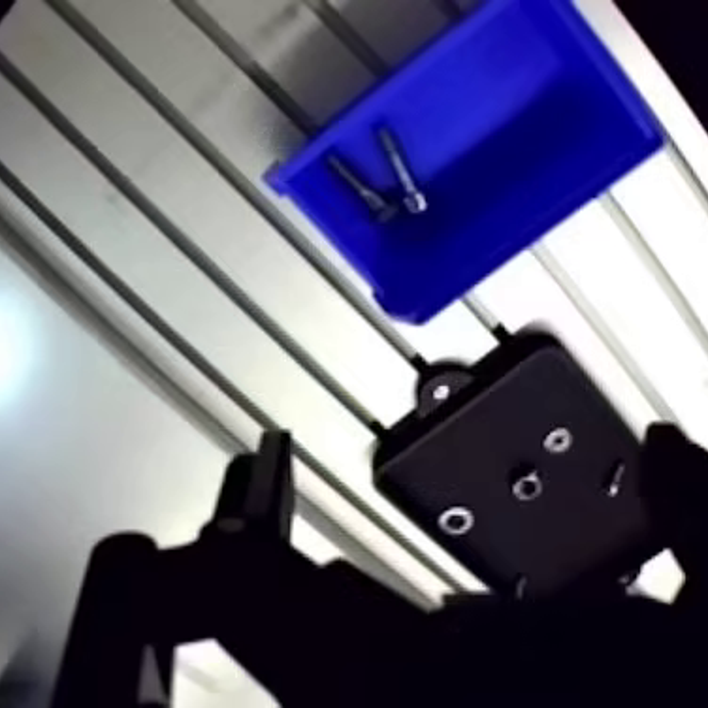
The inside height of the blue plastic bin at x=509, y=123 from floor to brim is 7.2 centimetres.
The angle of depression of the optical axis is 66°.
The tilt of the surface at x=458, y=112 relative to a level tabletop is 3°.
